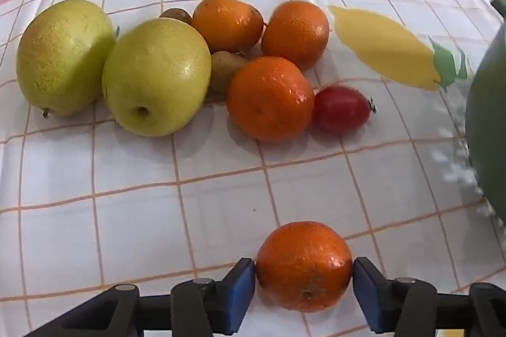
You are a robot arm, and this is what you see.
**Turning the photo upside down by flipping it top to bottom, on which side would the red tomato located at (343, 110) appear, right or left?
A: right
B: left**
A: right

**Relative to the red tomato located at (343, 110), is the camera's pointing error a leftward one?
A: no
B: yes**
B: yes

